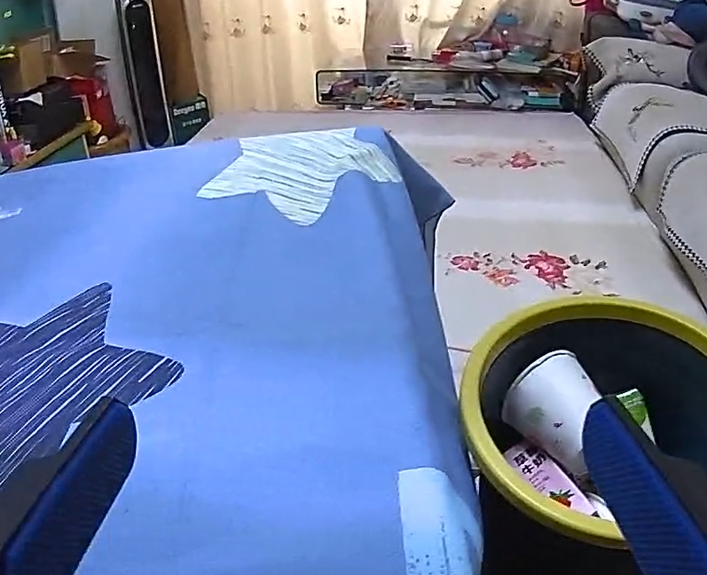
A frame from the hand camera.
The distance from the camera to the pink printed wrapper @ [545, 468] comes out to 39.6 cm.
Taking depth into account, the white paper cup @ [545, 401] and the yellow-rimmed bin @ [706, 396] are 13.9 cm apart.
When pixel [696, 59] and the white paper cup @ [545, 401] are compared by camera distance, the farther is pixel [696, 59].
From the viewpoint of this photo, the yellow-rimmed bin @ [706, 396] is 37.0 cm away.
The difference in camera distance, pixel [214, 54] minus pixel [107, 200], is 230.3 cm.
The nearer to the camera, of pixel [487, 188] and pixel [83, 408], is pixel [83, 408].
The Euclidean distance from pixel [151, 67] to the pink printed wrapper @ [545, 468] measures 257.9 cm.
